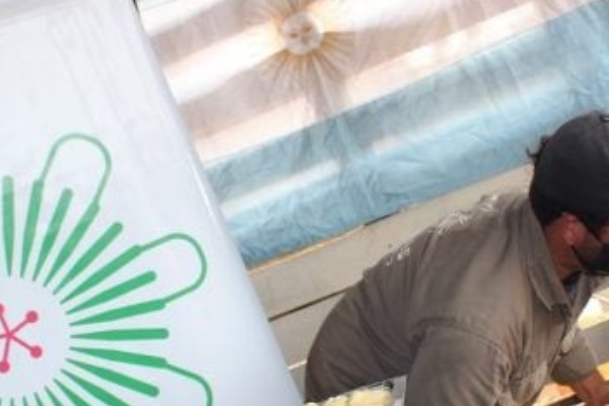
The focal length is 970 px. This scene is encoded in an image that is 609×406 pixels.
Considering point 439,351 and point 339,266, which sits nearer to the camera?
point 439,351

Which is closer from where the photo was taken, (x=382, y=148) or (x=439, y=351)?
(x=439, y=351)

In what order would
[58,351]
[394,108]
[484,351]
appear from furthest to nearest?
1. [394,108]
2. [58,351]
3. [484,351]

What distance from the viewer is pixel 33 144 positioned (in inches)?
124

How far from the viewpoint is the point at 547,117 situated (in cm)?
411

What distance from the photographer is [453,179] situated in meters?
4.19

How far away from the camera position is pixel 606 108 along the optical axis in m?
4.06

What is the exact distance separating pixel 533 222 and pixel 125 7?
1.47 meters

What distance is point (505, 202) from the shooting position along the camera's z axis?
298 centimetres

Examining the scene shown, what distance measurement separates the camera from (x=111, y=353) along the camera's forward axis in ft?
10.1

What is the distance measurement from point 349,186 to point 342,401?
5.27 ft

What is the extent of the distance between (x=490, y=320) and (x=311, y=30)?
2048 millimetres

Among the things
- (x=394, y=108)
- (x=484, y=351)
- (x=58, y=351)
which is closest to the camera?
(x=484, y=351)

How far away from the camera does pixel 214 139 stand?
4326 mm

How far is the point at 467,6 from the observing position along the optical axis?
419cm

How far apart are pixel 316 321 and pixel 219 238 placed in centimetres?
130

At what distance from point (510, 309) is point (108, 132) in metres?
1.40

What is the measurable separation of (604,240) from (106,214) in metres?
1.53

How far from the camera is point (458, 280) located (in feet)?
8.88

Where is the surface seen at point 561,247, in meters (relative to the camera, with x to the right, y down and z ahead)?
(0.73, 0.13, 2.75)

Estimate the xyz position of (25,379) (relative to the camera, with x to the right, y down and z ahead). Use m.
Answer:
(-0.90, 0.57, 3.10)

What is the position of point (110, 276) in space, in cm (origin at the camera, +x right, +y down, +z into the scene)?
(-62, 24, 311)

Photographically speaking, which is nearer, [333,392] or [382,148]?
[333,392]
